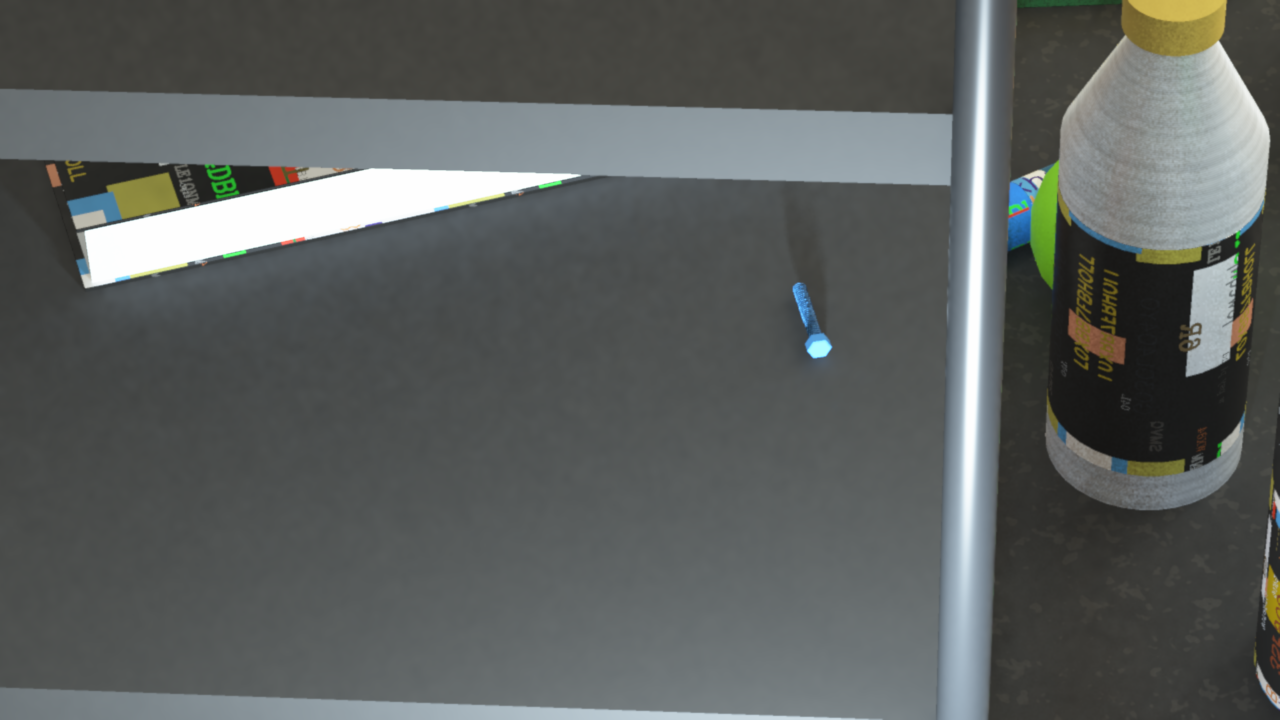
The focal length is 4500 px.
Looking at this photo, what's the depth of point column 498, row 52? Report lengths in millimeters. Roughly is fine.
Answer: I'd estimate 808 mm.
Looking at this photo, what's the depth of the bolt at column 810, row 321? Report lengths in millimeters. Roughly is fine.
Answer: I'd estimate 983 mm.
Looking at this photo, what's the depth of point column 663, row 67? Report lengths in millimeters. Roughly is fine.
Answer: I'd estimate 804 mm.
Looking at this photo, what's the depth of the bottle at column 1156, row 264? Report lengths in millimeters. Roughly is fine.
Answer: I'd estimate 1341 mm.
Looking at this photo, what's the depth of point column 1, row 321? Report lengths in millimeters. Roughly is fine.
Answer: I'd estimate 995 mm.
